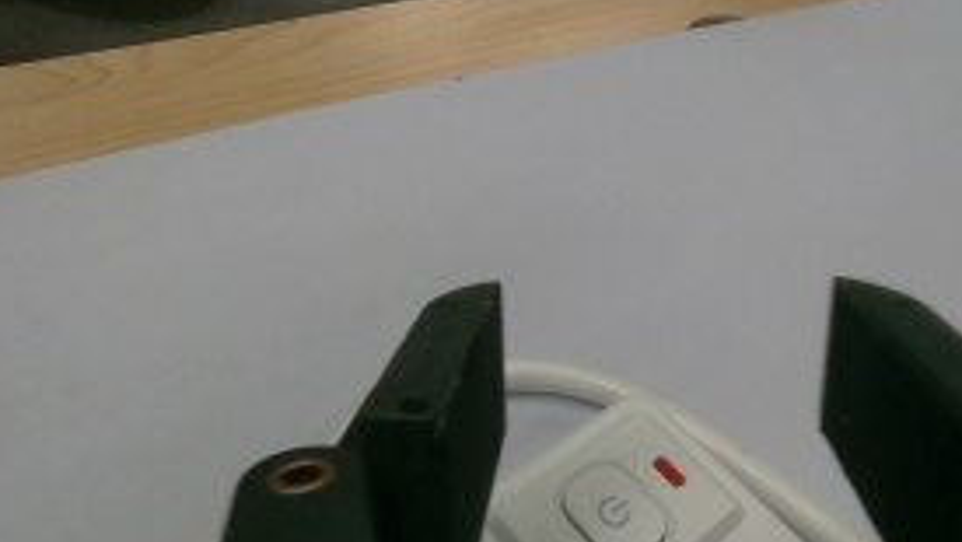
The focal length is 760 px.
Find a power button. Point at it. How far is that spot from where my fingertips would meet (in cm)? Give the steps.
Where the fingertips would meet: at (653, 347), depth ≈ 11.4 cm
Power button: at (610, 508), depth ≈ 13.4 cm
Forward = object depth - fingertip depth = 13.4 - 11.4 = 2.0 cm
Right of the fingertips ≈ -0.6 cm
Down from the fingertips ≈ 3.0 cm
Distance = sqrt(forward^2 + right^2 + down^2) = sqrt(2.0^2 + (-0.6)^2 + 3.0^2) = 3.7 cm
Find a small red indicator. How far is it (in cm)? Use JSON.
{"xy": [666, 470], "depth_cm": 14.1}
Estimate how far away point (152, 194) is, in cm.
21.1
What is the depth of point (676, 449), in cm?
14.4
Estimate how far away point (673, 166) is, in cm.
24.5
